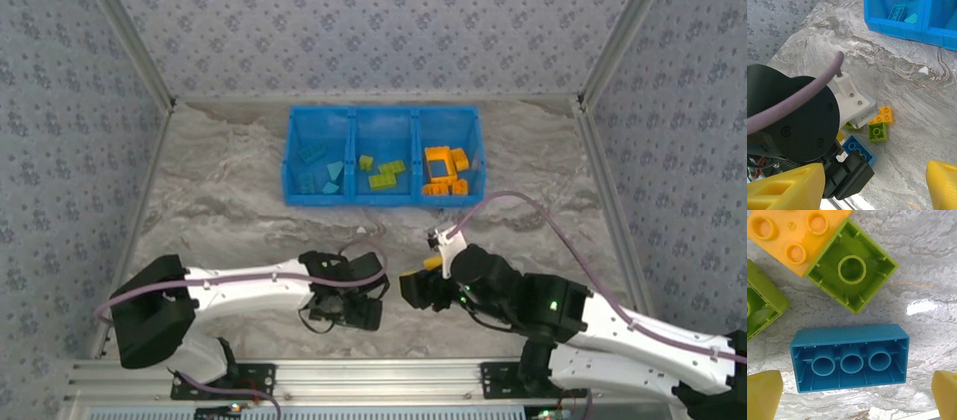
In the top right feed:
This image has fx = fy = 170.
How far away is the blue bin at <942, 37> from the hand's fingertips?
Approximately 11.9 inches
